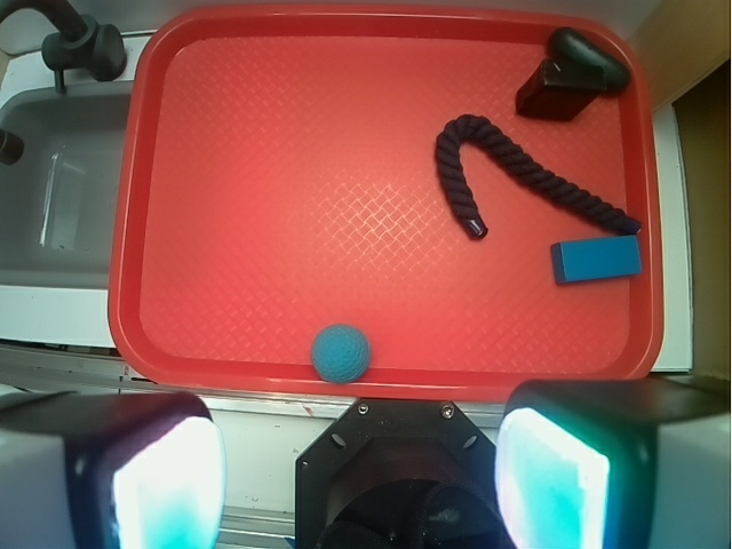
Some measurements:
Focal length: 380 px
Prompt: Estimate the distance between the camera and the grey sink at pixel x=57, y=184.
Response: around 29 cm

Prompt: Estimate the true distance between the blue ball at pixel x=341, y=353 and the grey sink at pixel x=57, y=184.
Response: around 27 cm

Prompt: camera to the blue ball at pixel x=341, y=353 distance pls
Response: around 25 cm

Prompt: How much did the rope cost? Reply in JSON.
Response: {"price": null, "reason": "The rope's price can't be told from the photo."}

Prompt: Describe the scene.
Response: A red tray holds a few objects: a textured ball, a bent dark rope, a blue block and two dark objects in the top right corner. A grey sink with a dark faucet is to the left of the tray. Parts of a gripper, with bright glowing areas, show along the bottom edge.

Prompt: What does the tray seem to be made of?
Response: The tray seems to be made of plastic.

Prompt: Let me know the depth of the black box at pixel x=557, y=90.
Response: around 25 cm

